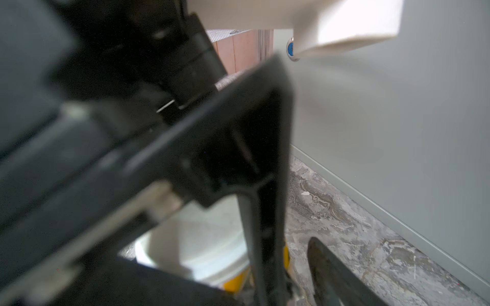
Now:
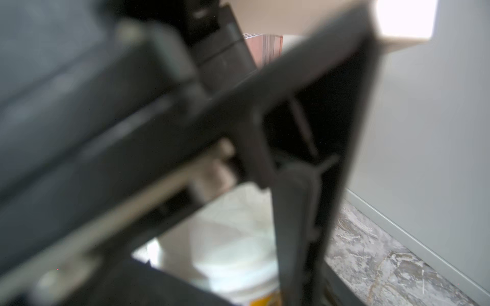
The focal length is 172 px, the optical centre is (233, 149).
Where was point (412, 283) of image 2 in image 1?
[403, 269]
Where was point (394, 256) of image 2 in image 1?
[387, 243]
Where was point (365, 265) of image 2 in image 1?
[358, 253]
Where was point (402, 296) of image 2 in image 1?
[394, 281]
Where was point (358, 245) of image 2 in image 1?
[352, 234]
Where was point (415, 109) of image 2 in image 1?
[403, 96]
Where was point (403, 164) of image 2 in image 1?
[394, 153]
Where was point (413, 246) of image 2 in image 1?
[404, 233]
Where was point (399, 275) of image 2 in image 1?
[391, 261]
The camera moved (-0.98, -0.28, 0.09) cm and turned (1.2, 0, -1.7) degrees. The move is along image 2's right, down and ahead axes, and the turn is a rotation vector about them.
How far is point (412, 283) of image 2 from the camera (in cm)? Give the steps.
Same point in image 1: (403, 269)
Lens distortion: small, but non-square pixels can throw off triangulation
Estimated depth ≈ 19.2 cm
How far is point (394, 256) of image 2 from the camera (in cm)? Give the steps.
Same point in image 1: (387, 243)
Lens distortion: small, but non-square pixels can throw off triangulation
Estimated depth ≈ 21.1 cm
